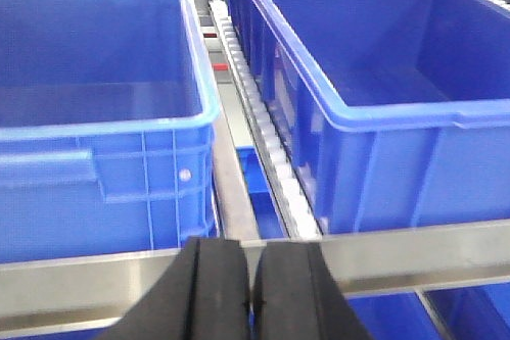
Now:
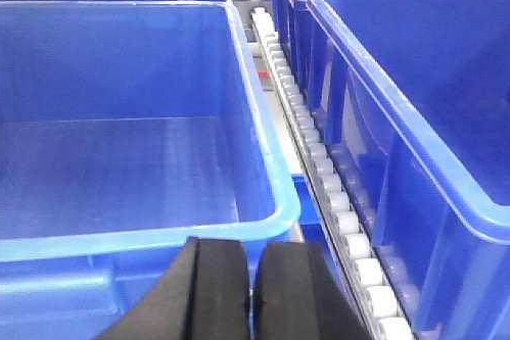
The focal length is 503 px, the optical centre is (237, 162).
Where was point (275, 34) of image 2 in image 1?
[228, 18]
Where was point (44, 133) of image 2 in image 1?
[30, 95]
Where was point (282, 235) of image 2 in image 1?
[207, 127]
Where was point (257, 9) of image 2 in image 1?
out of view
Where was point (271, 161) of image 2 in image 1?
[202, 86]
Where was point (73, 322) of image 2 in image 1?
[65, 190]
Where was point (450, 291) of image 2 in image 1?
[331, 178]
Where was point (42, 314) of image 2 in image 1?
[45, 178]
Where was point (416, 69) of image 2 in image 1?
[340, 42]
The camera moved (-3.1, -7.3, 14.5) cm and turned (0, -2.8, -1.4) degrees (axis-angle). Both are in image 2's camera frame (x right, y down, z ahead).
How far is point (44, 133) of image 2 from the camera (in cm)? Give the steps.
Same point in image 1: (30, 95)
Lens distortion: small
With the camera's turn undone = (30, 95) rotated by (0, 2.8, 1.4) degrees = (60, 92)
Shift in y = 92 − 133 = -41 px
Pixels from centre = 92 − 162 = -70 px
Depth = (focal length × move down − pixels from centre × move ahead) / shift = (503 × (-7.3) − (-70) × 14.5) / (-41) = (-3671.9 − (-1015)) / (-41) = -2656.9 / (-41) = 64.8 cm
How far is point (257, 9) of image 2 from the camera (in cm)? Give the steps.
Same point in image 1: out of view, so can't triangulate
Depth by eye ≈ 112.1 cm
